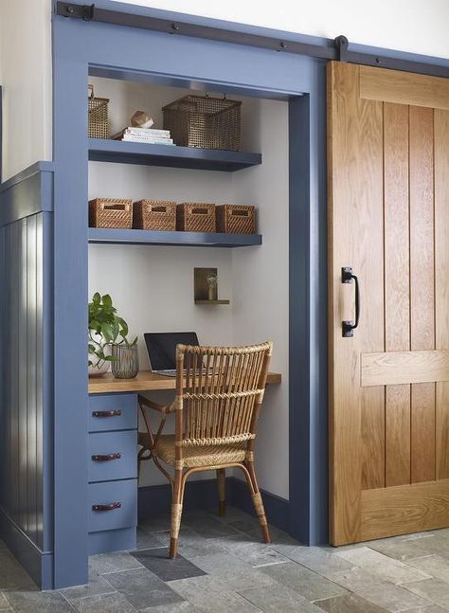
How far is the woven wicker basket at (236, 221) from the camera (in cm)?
409.8
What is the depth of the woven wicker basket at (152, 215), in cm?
393.4
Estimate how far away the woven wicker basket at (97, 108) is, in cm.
387.5
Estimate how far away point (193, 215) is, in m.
4.043
